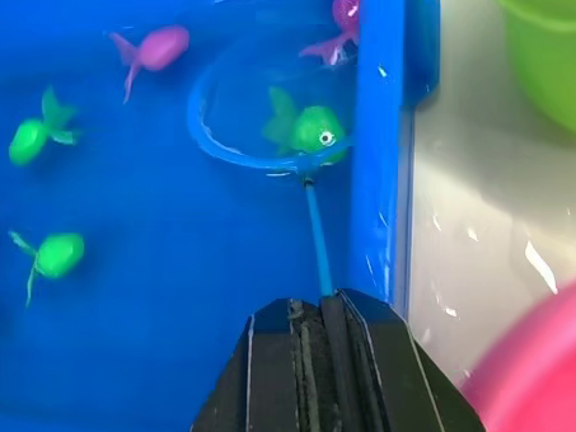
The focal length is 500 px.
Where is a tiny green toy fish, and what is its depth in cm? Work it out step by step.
Location: (32, 135)
Edge pixels: (25, 164), (67, 107)
Size in the image = √((67 − 25)² + (164 − 107)²) = 71 px
Physical size ≈ 3.4 cm
Depth = focal length × physical size ÷ size in the image = 500 × 3.4 ÷ 71 = 23.9 cm
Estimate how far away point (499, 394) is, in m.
0.121
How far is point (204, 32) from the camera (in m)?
0.207
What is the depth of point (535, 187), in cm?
17.1
